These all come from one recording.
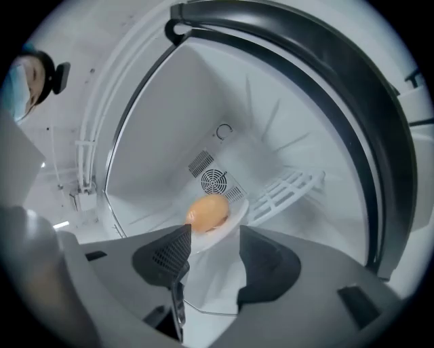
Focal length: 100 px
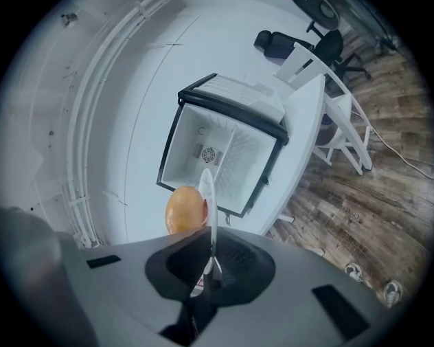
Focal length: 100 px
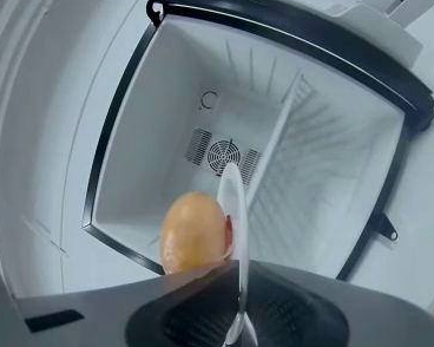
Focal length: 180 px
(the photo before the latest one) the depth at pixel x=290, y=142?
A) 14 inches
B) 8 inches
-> A
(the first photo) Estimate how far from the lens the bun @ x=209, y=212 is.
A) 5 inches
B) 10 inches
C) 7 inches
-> C
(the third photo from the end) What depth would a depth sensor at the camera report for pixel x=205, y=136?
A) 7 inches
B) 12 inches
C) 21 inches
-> B
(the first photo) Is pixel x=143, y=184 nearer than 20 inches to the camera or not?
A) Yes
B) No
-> A
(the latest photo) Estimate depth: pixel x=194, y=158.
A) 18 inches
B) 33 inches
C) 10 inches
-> A
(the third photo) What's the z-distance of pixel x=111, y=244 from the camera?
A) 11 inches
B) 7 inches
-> A
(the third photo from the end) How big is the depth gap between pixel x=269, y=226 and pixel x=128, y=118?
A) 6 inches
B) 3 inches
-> A
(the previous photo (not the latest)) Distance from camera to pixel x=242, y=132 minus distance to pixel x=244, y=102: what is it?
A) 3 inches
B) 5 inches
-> B
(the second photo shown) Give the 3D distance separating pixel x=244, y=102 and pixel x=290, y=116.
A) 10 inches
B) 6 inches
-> A
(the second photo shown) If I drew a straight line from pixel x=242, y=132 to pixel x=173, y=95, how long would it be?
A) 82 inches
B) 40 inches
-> B
